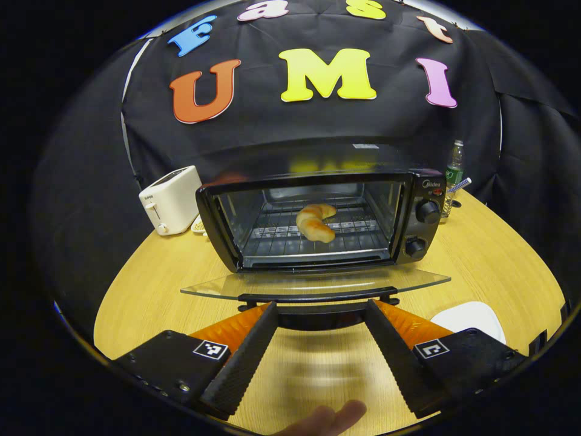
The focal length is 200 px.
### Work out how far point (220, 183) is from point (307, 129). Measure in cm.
approx. 46.7 cm

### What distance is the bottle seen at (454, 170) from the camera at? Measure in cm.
approx. 39.0 cm

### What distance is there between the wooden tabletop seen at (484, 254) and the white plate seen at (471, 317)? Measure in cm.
approx. 18.2 cm

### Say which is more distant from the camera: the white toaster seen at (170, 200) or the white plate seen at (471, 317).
the white toaster

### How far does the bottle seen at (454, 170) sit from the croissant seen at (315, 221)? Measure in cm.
approx. 46.5 cm

